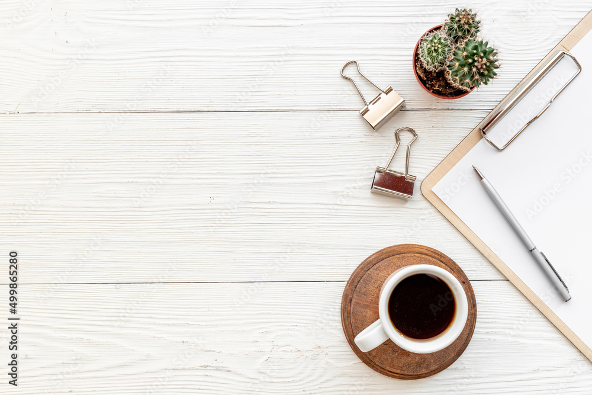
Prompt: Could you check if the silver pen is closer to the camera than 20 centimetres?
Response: no

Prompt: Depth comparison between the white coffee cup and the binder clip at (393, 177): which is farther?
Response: the binder clip

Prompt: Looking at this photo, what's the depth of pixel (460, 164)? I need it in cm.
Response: 45.8 centimetres

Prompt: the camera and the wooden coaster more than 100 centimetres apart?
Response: no

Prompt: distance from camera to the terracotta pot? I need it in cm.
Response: 44.6 centimetres

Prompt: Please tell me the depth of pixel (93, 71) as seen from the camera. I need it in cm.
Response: 46.9 centimetres

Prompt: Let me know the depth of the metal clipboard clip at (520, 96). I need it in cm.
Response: 45.1 centimetres

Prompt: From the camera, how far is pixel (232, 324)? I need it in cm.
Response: 46.4 centimetres

